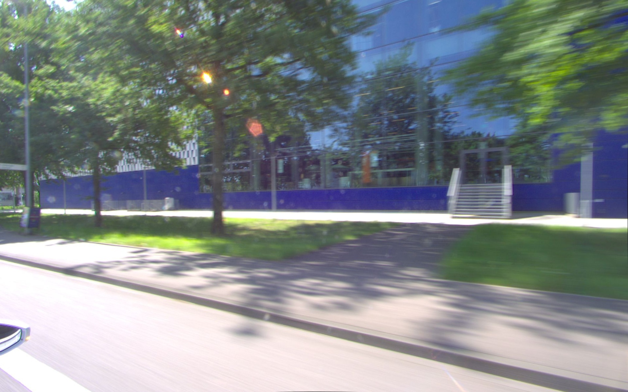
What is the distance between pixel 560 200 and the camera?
18.9 meters

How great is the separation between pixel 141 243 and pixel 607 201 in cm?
2312

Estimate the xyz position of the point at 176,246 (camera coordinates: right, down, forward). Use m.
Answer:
(-4.01, 1.23, 9.31)

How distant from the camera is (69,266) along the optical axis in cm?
723

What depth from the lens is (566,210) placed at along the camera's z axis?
61.5 feet

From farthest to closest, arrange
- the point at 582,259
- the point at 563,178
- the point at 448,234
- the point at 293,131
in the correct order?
the point at 563,178
the point at 293,131
the point at 448,234
the point at 582,259

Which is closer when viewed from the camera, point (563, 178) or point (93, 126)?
point (93, 126)

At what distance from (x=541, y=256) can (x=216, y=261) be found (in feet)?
22.2

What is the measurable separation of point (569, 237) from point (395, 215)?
449 inches

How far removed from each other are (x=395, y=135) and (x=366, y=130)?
2552 centimetres

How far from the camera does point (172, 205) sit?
35641mm

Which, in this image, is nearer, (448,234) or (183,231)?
(448,234)

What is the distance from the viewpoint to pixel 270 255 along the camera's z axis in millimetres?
7550

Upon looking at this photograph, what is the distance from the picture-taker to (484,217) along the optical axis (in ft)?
55.9

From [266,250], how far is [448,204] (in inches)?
690

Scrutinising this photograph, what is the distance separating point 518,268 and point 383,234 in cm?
632

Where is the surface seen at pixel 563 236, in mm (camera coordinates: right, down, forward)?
(7727, 1047, 9965)

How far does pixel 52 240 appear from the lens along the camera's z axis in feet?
39.3

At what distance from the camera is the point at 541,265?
6.06 meters

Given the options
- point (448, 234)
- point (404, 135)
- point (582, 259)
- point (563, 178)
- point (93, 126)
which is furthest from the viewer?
point (404, 135)

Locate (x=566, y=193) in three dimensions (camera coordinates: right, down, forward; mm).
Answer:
(14710, -456, 18723)

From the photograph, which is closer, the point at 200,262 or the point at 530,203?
the point at 200,262

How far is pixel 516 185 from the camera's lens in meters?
20.0
